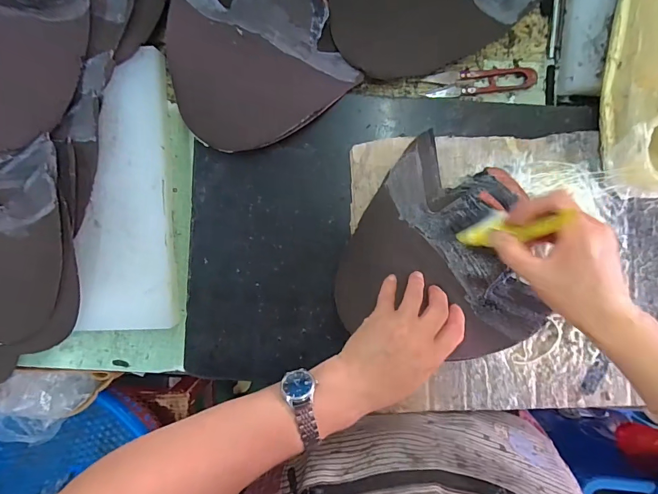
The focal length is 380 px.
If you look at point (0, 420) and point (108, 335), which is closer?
point (108, 335)

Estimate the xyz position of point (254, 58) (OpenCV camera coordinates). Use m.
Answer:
(-0.077, -0.194, 0.396)

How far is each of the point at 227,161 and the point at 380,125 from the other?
0.524 ft

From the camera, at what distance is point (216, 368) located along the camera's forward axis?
0.41m

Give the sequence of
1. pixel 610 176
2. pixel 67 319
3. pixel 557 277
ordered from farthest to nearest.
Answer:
pixel 67 319
pixel 610 176
pixel 557 277

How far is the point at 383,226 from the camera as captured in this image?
14.85 inches

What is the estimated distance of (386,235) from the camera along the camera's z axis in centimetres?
37.7

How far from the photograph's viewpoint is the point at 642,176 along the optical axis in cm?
33.7

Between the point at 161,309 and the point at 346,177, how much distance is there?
0.24 meters

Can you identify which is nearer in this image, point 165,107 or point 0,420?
point 165,107

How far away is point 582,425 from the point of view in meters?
0.94

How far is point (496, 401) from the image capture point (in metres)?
0.39

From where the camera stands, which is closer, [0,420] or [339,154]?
[339,154]

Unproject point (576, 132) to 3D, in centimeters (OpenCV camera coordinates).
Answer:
(24.2, -11.2, 37.5)

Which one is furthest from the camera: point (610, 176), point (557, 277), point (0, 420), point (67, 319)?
point (0, 420)

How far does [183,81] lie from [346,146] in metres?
0.18

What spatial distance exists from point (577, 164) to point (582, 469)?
0.88 meters

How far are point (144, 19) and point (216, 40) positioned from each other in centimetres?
8.0

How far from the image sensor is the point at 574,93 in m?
0.39

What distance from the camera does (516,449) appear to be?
371 millimetres

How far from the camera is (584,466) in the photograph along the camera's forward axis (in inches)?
35.31

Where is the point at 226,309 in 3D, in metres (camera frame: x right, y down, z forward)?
(-0.109, 0.066, 0.407)

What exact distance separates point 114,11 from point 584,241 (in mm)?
483
